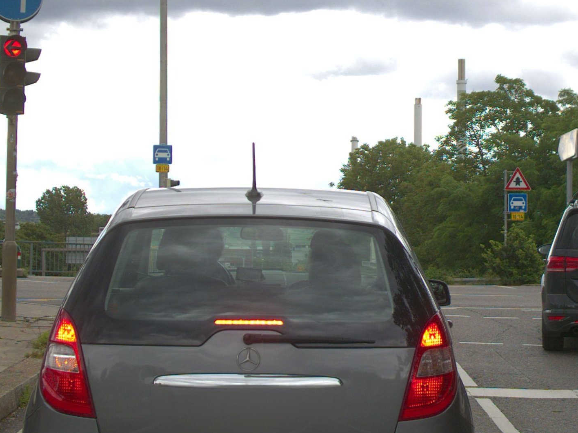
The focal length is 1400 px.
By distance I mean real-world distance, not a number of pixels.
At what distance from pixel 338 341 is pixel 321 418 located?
34cm

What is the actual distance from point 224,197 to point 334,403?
43.0 inches

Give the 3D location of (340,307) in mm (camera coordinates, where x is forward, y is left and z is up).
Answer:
(5533, -204, -358)

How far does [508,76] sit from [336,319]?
235 ft

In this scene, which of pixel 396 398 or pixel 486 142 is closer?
pixel 396 398

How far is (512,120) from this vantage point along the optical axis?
2851 inches

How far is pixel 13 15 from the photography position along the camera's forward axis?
15384 mm

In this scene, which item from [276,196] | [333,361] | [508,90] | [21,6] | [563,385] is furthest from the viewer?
[508,90]

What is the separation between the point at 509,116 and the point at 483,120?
1.44 meters

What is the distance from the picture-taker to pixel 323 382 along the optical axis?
5039mm

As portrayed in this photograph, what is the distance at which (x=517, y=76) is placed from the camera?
74034 mm

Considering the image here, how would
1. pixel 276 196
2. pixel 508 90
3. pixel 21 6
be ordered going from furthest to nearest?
pixel 508 90, pixel 21 6, pixel 276 196

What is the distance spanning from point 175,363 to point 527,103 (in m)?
69.5

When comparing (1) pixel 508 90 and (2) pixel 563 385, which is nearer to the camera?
(2) pixel 563 385

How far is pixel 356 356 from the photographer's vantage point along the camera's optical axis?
5138 millimetres

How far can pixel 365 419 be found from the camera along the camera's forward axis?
509cm

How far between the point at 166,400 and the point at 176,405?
0.14 feet

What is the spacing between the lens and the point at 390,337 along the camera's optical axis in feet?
17.2

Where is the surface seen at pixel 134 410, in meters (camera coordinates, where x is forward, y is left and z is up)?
(5.07, 0.56, -0.70)

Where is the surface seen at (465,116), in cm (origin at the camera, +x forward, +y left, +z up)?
(7333, -925, 523)

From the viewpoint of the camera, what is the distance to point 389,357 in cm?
521

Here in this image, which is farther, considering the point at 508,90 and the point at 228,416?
the point at 508,90

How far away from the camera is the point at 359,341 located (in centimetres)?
523
